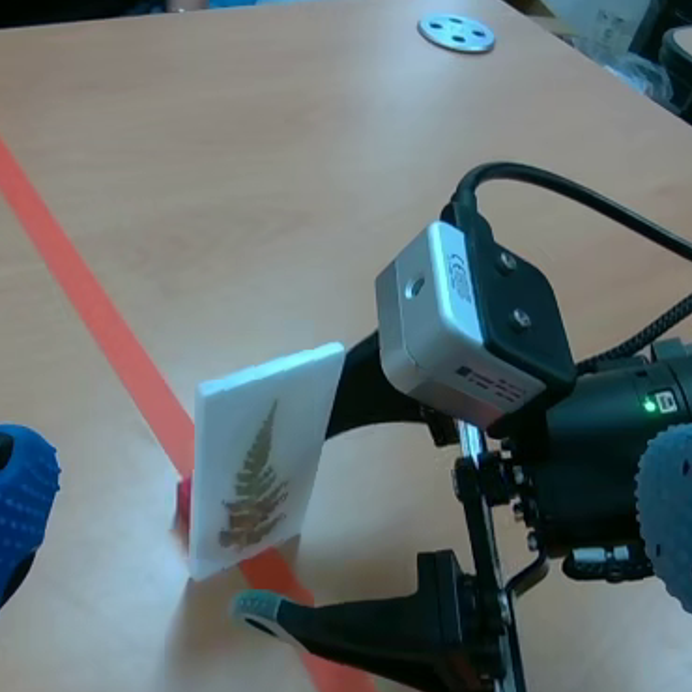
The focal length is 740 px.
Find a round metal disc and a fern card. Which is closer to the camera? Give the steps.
Round metal disc: pixel (461, 34), depth ≈ 64.1 cm
Fern card: pixel (266, 414), depth ≈ 23.6 cm
Compare the depths: 23.6 < 64.1
Closer: fern card
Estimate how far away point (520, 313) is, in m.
0.190
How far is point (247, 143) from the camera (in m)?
0.490
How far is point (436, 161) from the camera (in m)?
0.514
